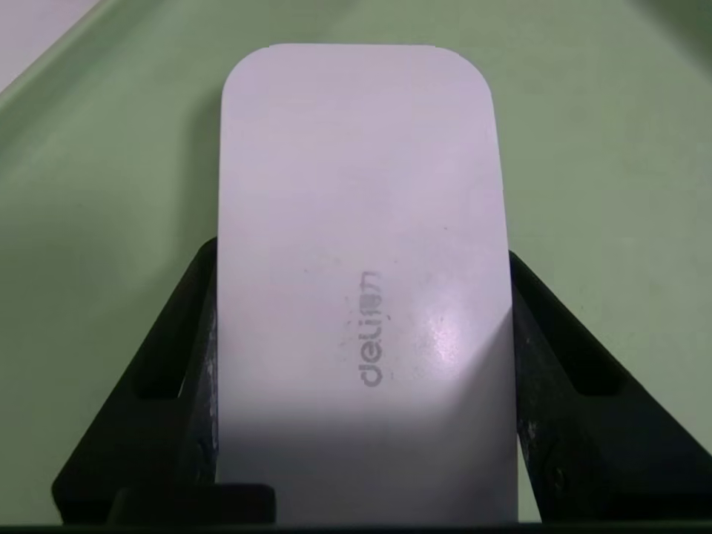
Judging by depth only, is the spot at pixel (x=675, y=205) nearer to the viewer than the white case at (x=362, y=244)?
No
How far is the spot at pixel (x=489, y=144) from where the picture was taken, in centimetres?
Around 11.5 cm
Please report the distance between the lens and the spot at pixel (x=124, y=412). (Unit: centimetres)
Around 7.5 cm
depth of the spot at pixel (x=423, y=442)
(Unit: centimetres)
Around 10.1 cm
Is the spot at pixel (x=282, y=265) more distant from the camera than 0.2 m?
No
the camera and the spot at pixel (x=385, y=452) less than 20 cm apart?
Yes
